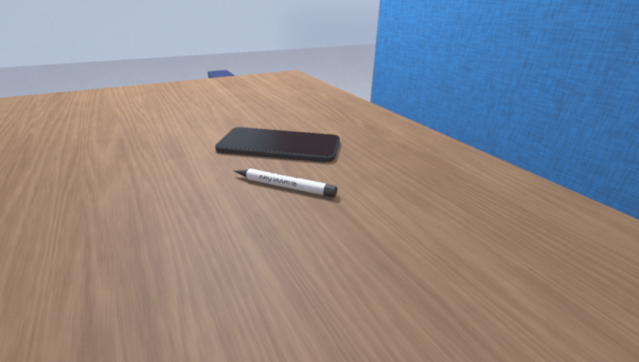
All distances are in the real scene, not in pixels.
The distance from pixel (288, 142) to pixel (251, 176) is 9.3 cm.
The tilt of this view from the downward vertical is 61°.
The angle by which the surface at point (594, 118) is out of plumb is 0°.
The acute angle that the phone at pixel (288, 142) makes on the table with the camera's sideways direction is 9°.
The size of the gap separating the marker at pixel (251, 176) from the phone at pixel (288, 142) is 4.9 cm.
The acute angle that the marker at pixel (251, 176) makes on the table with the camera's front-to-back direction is 71°.
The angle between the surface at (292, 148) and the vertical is 90°.
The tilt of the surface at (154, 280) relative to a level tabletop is 0°.
